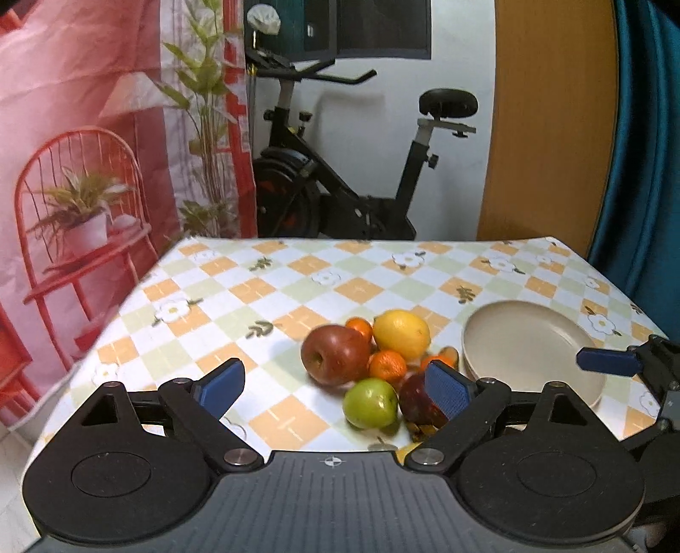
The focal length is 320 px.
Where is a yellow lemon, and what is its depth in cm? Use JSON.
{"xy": [400, 331], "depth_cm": 31.3}
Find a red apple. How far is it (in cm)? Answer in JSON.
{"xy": [334, 352], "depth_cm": 28.3}
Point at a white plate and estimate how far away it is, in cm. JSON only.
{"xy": [525, 344], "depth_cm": 34.0}
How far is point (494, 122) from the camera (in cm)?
58.9
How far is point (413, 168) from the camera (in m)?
1.029
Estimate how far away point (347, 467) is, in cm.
5.8
